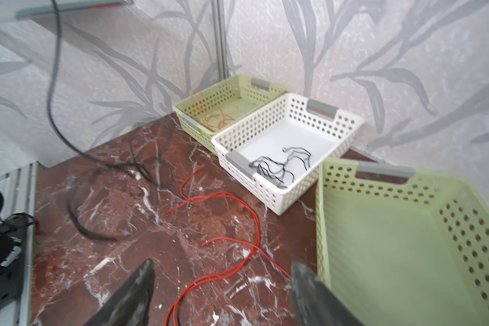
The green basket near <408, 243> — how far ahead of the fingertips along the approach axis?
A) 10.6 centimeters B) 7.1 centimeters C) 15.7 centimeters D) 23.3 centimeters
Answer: C)
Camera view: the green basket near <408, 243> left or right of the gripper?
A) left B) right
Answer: B)
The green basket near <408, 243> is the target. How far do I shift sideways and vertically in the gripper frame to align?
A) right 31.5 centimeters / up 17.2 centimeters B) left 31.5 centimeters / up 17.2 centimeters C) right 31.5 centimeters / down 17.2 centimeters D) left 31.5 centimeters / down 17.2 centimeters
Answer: C)
